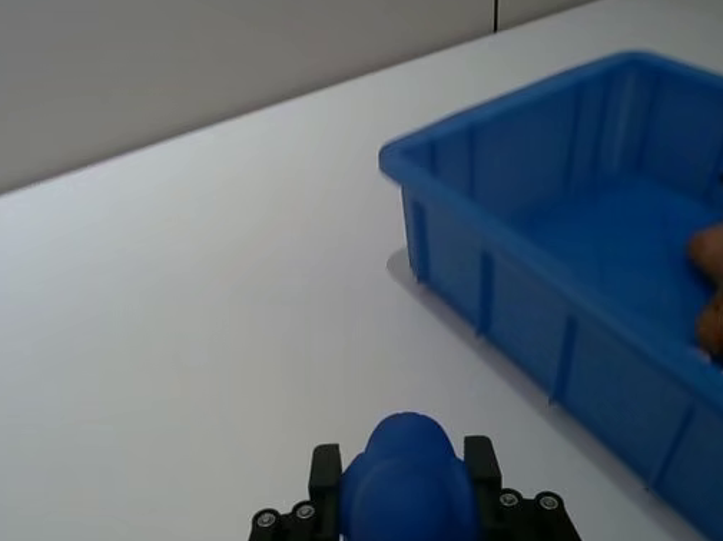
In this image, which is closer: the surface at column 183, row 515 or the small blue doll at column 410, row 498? the small blue doll at column 410, row 498
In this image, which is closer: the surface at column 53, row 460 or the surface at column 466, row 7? the surface at column 53, row 460
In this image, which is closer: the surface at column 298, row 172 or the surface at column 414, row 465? the surface at column 414, row 465
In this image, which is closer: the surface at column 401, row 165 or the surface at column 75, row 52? the surface at column 401, row 165
